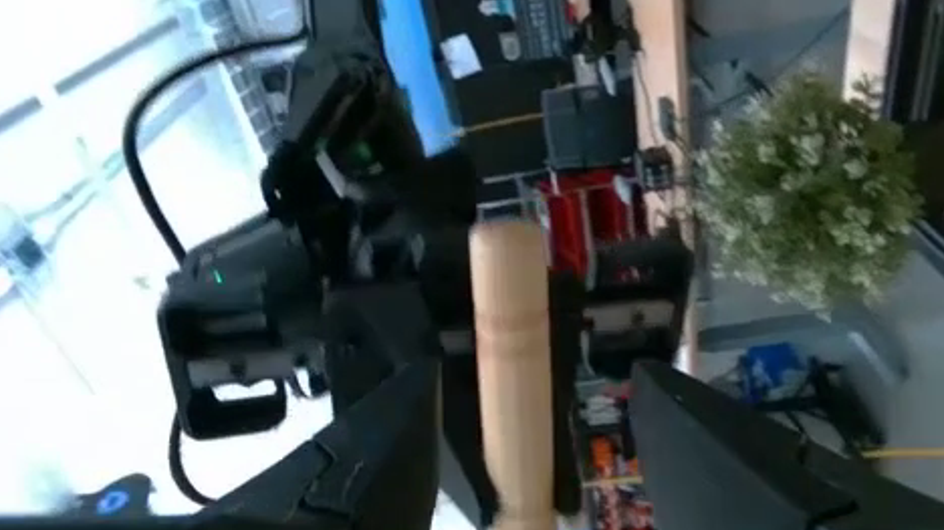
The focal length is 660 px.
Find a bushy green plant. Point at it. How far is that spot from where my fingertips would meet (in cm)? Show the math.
Where the fingertips would meet: at (542, 394), depth ~ 11.0 cm
Bushy green plant: at (805, 194), depth ~ 47.0 cm
Forward = object depth - fingertip depth = 47.0 - 11.0 = 36.0 cm
Right of the fingertips ~ 22.5 cm
Down from the fingertips ~ -8.1 cm
Straight-line distance = sqrt(forward**2 + right**2 + down**2) = sqrt(36.0**2 + 22.5**2 + (-8.1)**2) = 43.2 cm
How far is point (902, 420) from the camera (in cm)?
248.1
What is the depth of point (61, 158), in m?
2.863
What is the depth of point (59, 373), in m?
2.741
